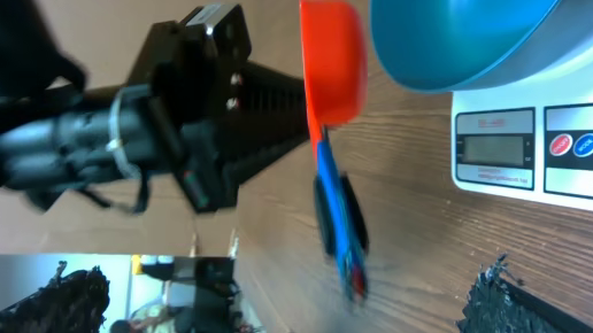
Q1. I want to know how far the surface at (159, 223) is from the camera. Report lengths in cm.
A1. That's 93.7 centimetres.

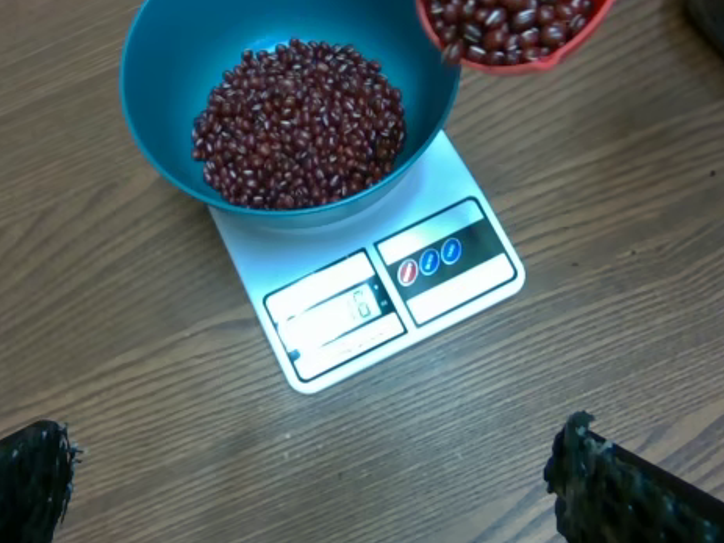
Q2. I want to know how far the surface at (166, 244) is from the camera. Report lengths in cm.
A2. That's 32.5 centimetres.

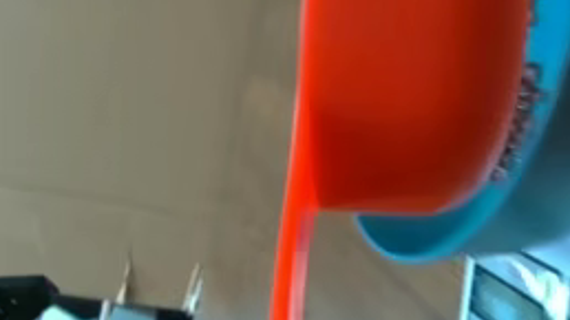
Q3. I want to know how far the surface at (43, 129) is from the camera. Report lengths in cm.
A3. That's 102.1 centimetres.

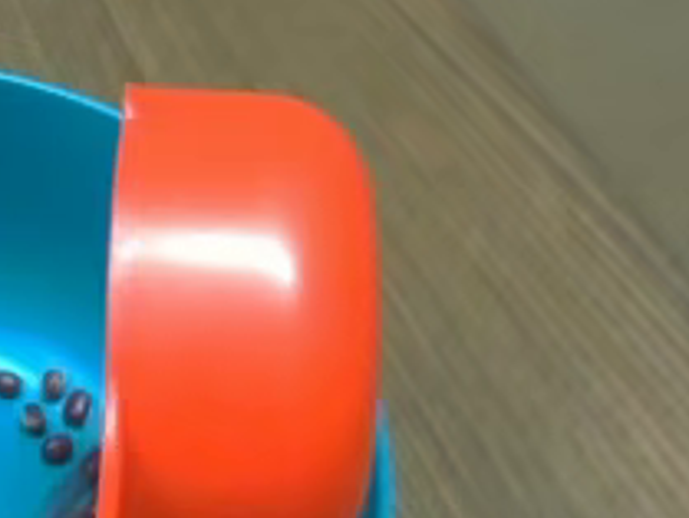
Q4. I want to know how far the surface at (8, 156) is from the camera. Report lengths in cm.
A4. That's 22.1 centimetres.

